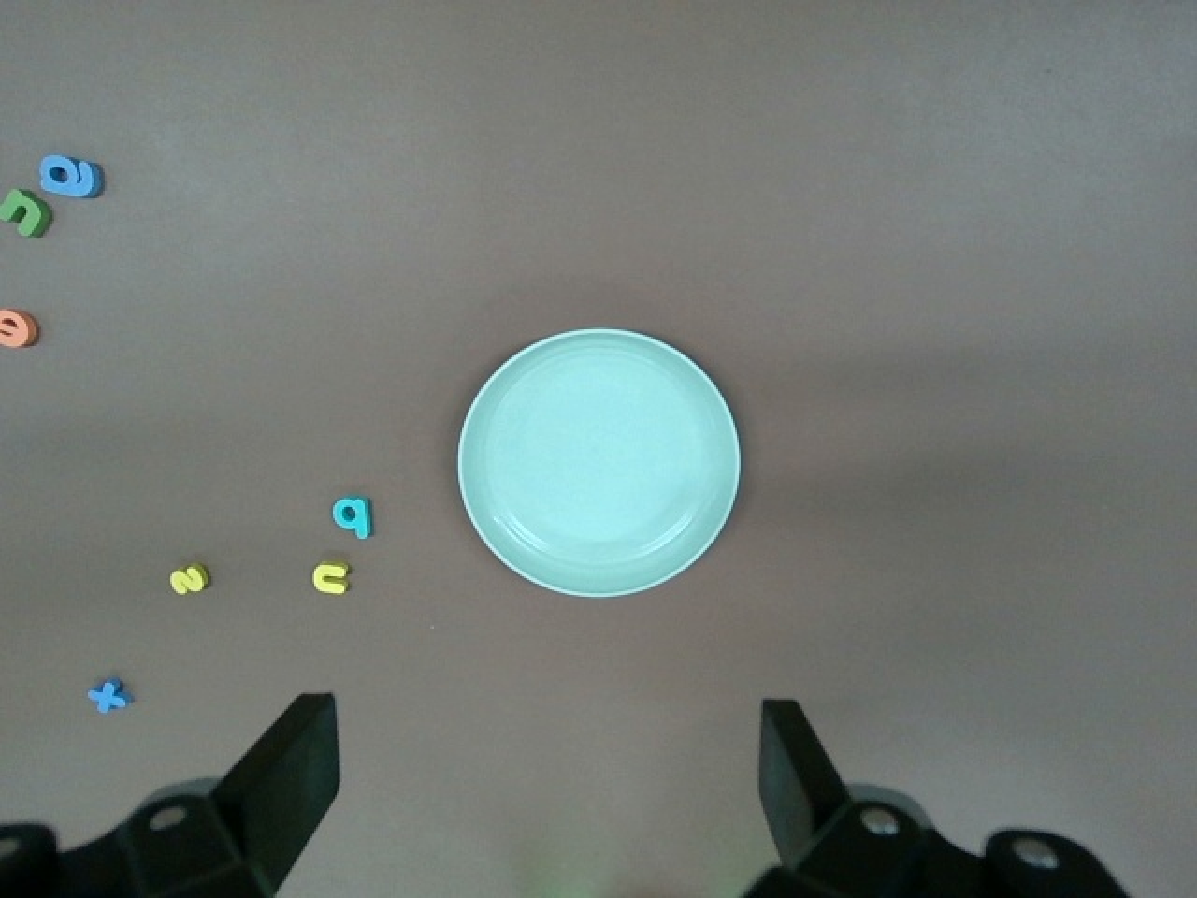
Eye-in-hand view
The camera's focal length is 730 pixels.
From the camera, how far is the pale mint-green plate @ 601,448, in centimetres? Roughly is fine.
Approx. 53 centimetres

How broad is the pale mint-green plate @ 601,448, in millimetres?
Approx. 197 millimetres

